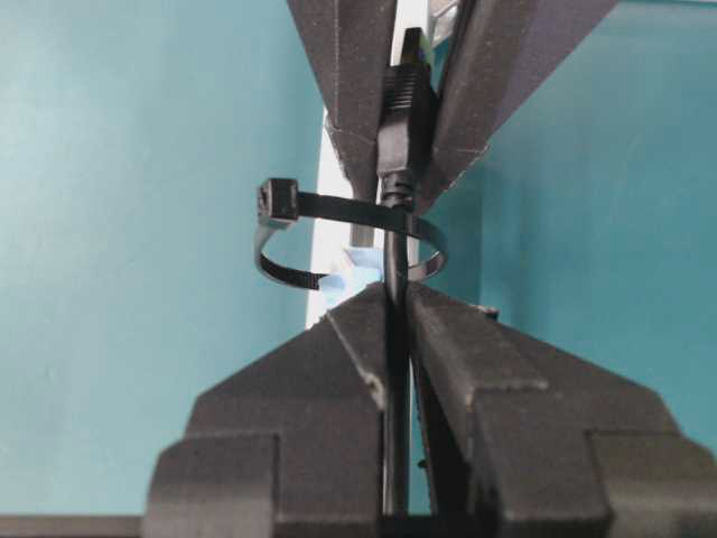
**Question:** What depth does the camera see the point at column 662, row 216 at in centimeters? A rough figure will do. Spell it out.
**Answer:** Twenty-three centimetres.

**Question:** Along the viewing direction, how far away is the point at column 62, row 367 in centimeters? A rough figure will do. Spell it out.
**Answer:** Twenty-two centimetres.

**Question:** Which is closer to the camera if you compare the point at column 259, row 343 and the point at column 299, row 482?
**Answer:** The point at column 299, row 482.

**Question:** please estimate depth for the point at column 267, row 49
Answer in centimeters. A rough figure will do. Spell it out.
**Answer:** Twenty-five centimetres.

